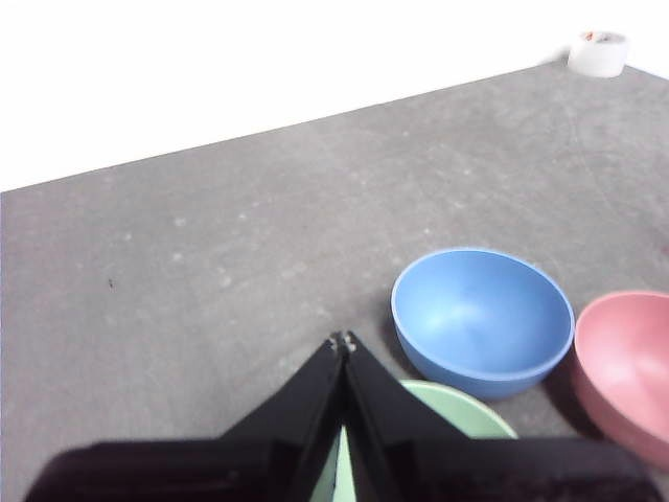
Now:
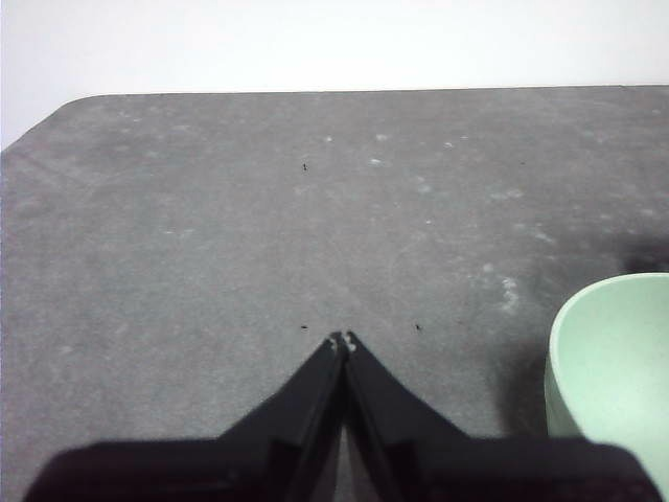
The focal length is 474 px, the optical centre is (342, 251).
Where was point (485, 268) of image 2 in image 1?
[281, 361]
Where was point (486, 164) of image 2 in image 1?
[275, 236]
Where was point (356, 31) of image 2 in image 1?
[130, 107]
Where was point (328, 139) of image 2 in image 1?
[128, 237]
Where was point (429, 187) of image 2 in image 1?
[229, 279]
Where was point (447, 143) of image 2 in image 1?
[241, 216]
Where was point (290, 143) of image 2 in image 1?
[91, 253]
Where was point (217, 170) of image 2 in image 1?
[23, 313]
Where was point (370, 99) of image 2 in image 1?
[163, 169]
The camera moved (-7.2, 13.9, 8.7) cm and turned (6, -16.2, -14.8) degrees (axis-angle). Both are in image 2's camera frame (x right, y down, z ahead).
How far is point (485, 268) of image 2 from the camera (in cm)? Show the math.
Match in image 1: (281, 361)
Lens distortion: small
Corrected for the turn = (281, 361) rotated by (-6, 16.2, 14.8) degrees = (381, 411)
Shift in y = 411 - 268 = 143 px
Pixels from centre = 411 - 251 = 160 px
Depth = (focal length * move down - pixels from centre * move ahead) / shift = (474 * 13.9 - 160 * 8.7) / 143 = (6588.6 - 1392) / 143 = 5196.6 / 143 = 36.3 cm
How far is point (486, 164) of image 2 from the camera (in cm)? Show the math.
Match in image 1: (275, 236)
Lens distortion: small
Corrected for the turn = (275, 236) rotated by (-6, 16.2, 14.8) degrees = (408, 286)
Shift in y = 286 - 164 = 122 px
Pixels from centre = 286 - 251 = 35 px
Depth = (focal length * move down - pixels from centre * move ahead) / shift = (474 * 13.9 - 35 * 8.7) / 122 = (6588.6 - 304.5) / 122 = 6284.1 / 122 = 51.5 cm
